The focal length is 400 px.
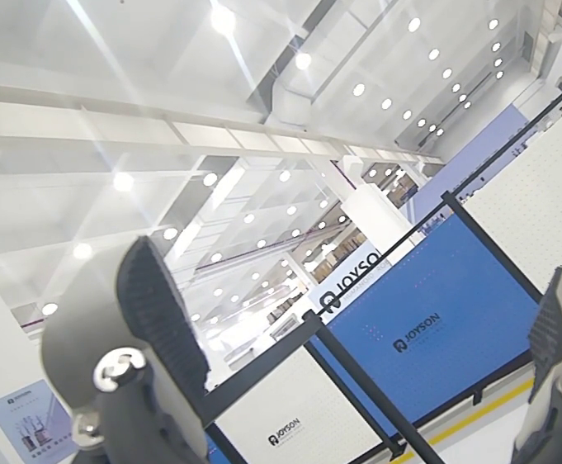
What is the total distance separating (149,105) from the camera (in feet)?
29.346

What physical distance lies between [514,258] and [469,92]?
525.53 inches

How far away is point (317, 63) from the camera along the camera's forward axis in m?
10.503

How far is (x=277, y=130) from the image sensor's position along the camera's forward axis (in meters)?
11.563

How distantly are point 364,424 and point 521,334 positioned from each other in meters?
1.296

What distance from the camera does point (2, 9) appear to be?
248.09 inches

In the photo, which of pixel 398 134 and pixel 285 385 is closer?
pixel 285 385

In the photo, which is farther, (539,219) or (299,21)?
(299,21)

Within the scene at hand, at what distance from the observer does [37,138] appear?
670.2 cm

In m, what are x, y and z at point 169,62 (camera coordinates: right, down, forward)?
(-2.244, -3.442, 8.543)

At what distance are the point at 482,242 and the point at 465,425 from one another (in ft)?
3.715

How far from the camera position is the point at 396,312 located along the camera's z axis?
258.3 centimetres

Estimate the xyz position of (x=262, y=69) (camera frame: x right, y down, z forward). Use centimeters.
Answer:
(-44.9, -391.8, 985.1)

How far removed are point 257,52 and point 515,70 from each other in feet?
30.403

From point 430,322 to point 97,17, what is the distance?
24.598ft

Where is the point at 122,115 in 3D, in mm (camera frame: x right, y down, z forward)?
(-3123, -2318, 8472)

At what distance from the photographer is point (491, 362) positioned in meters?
2.291

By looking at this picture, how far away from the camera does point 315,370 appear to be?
2902 mm

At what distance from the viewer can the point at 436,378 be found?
248.8 centimetres

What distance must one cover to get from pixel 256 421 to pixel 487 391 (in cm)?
185.4

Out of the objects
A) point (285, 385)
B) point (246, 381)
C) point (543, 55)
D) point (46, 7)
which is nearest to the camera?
point (246, 381)

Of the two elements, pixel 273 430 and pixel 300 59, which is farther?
pixel 300 59

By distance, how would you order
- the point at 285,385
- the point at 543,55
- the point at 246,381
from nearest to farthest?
the point at 246,381
the point at 285,385
the point at 543,55
